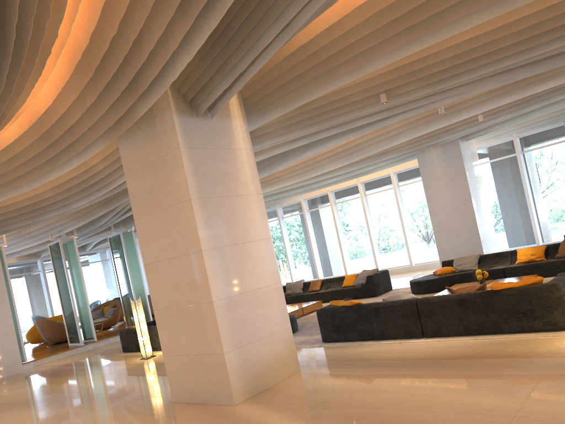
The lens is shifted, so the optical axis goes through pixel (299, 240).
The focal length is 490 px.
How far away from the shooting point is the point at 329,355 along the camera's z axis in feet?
23.9

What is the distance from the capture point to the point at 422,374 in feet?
17.8

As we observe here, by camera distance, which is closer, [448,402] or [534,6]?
[448,402]

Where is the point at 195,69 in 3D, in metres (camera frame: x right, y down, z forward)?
(-1.16, -1.89, 5.44)

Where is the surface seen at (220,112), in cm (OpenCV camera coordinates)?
(-104, -167, 642)

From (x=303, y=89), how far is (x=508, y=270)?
21.2ft

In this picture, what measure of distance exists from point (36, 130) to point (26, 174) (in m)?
1.51

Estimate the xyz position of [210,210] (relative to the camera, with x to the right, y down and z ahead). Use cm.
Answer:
(-109, -36, 600)

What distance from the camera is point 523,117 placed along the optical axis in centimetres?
1149

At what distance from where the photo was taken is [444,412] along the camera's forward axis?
14.0 ft

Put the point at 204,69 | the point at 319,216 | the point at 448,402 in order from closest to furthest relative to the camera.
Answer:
1. the point at 448,402
2. the point at 204,69
3. the point at 319,216

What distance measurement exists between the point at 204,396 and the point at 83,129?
3.68m

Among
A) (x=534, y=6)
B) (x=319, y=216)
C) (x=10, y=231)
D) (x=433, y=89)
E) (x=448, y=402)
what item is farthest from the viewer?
(x=319, y=216)

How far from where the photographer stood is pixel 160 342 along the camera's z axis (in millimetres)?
6556

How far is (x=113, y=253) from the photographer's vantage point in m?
16.5

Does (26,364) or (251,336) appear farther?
(26,364)

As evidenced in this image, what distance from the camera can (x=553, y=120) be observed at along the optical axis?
43.8ft

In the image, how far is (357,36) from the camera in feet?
17.5

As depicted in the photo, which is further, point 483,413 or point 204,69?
point 204,69

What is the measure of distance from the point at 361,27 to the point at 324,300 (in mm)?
9054

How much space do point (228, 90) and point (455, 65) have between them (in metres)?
3.35

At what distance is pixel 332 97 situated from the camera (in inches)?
294

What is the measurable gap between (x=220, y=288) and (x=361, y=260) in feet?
42.5
